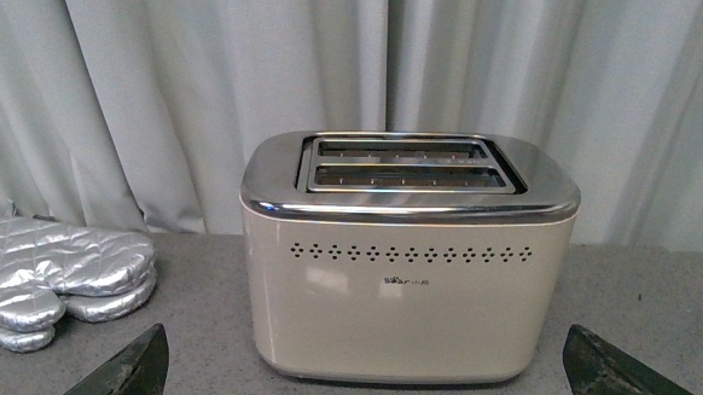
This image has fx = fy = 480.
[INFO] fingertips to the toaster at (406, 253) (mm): 243
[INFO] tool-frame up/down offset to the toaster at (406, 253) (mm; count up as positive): -113
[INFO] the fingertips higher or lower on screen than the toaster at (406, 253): lower
